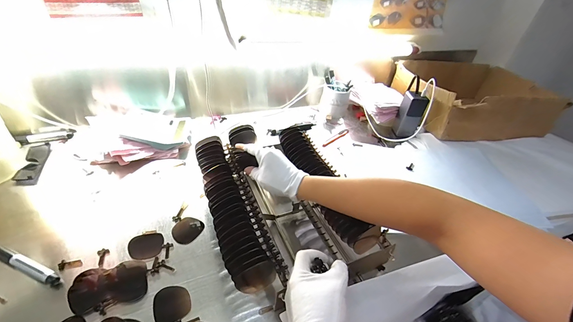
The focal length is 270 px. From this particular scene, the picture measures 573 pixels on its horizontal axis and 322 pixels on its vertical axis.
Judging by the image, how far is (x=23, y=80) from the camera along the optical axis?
26.75 inches

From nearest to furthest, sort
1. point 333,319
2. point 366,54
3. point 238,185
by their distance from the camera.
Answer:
point 333,319 < point 238,185 < point 366,54

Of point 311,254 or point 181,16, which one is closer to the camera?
point 311,254

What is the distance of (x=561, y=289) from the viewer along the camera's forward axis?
20.9 cm

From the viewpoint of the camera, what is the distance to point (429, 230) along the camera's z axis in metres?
0.32

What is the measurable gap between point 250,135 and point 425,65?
74.4 cm

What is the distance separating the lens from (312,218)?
460 millimetres

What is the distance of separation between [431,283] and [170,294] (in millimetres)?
384

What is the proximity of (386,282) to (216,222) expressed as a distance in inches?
10.41

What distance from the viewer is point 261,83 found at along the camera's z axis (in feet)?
2.96

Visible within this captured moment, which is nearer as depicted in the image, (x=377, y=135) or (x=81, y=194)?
(x=81, y=194)

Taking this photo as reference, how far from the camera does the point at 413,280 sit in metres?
0.40

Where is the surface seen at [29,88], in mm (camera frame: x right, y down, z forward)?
(-649, -183, 683)

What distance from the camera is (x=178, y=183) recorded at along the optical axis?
0.57 meters

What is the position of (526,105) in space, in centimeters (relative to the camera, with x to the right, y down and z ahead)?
(73.5, -17.0, 82.6)

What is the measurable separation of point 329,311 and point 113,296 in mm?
310

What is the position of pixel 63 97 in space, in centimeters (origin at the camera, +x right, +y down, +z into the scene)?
(-57.6, -16.5, 69.8)

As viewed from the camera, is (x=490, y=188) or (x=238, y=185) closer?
(x=238, y=185)

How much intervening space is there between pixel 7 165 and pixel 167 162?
29.6cm

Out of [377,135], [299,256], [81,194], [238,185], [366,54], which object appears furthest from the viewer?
[366,54]

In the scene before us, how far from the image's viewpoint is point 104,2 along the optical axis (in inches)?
21.45

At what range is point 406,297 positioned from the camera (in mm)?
399

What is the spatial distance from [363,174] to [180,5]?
1.973 feet
